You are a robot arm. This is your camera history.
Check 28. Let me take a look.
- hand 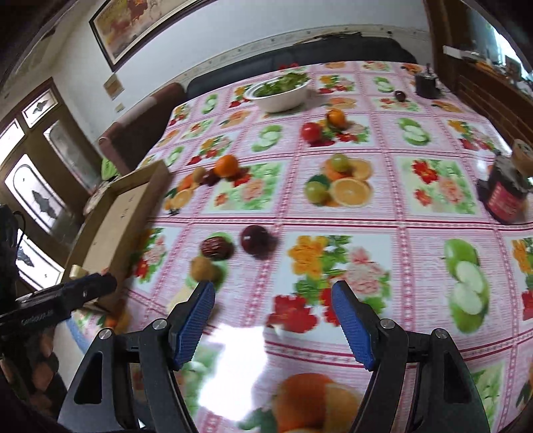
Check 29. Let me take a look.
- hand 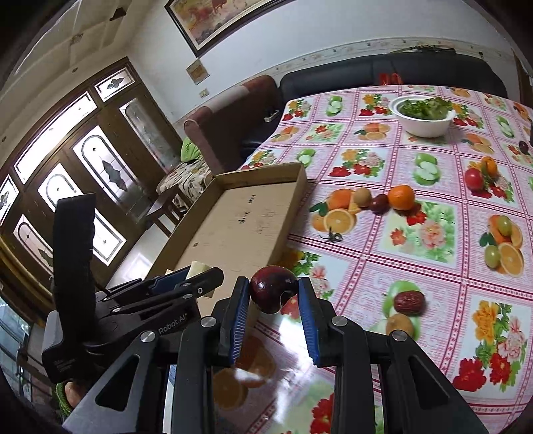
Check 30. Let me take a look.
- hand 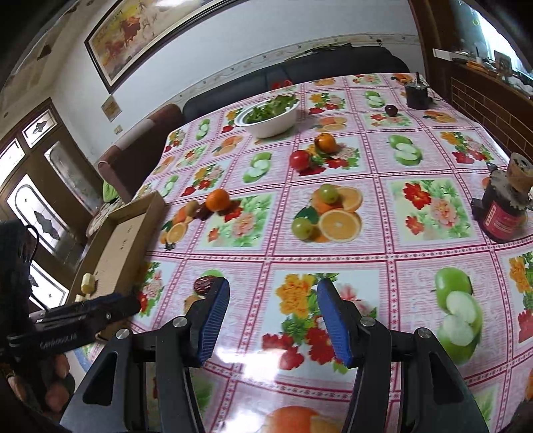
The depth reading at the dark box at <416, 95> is 0.289 m.
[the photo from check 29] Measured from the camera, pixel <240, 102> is 1.359 m away.
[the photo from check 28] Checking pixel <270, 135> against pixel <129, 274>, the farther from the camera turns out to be pixel <270, 135>.
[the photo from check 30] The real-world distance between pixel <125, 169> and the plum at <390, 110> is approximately 1.557 m.
